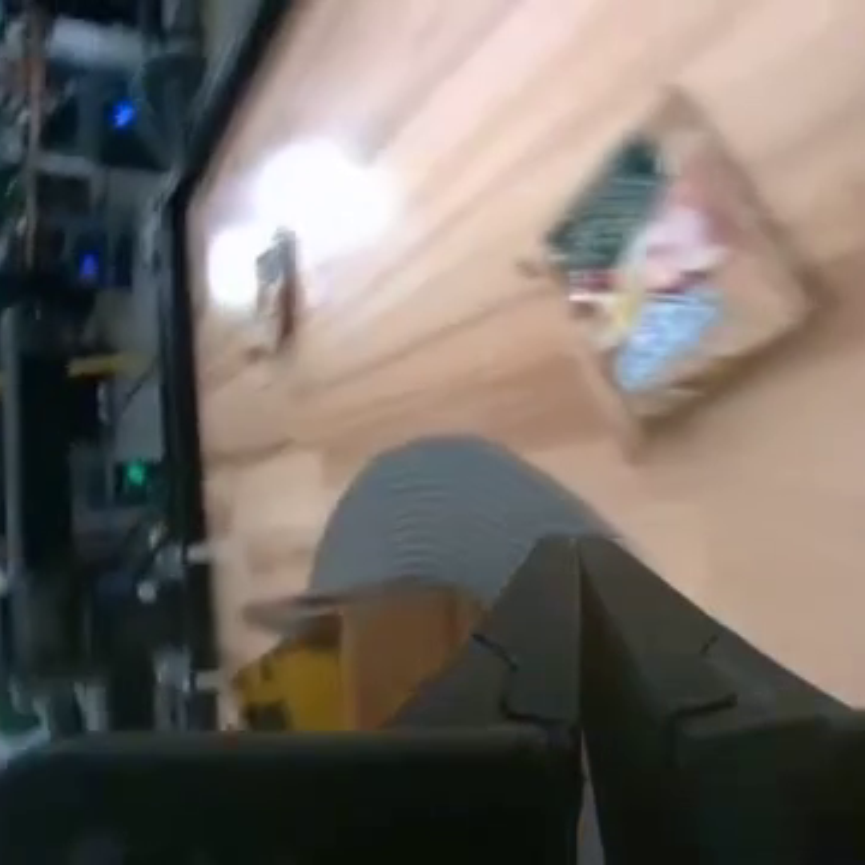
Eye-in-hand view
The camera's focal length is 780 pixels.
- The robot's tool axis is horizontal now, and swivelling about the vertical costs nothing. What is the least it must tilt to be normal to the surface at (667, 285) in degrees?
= 80
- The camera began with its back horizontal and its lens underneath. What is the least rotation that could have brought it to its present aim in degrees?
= 62
